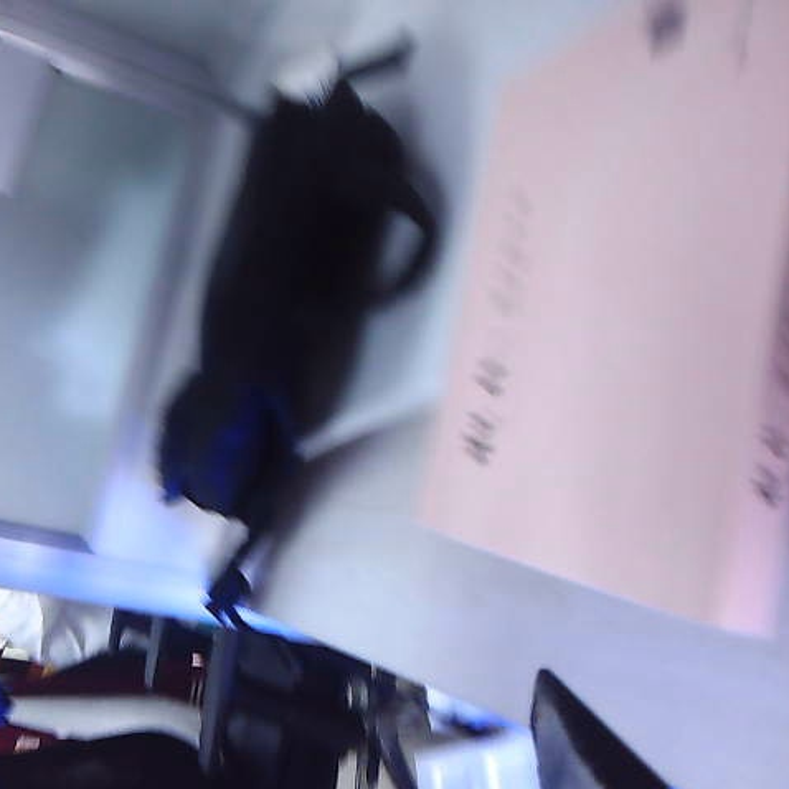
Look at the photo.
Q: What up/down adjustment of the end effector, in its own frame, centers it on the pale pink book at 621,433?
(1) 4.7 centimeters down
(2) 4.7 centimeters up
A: (1)
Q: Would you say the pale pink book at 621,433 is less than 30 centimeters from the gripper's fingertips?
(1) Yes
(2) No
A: (1)
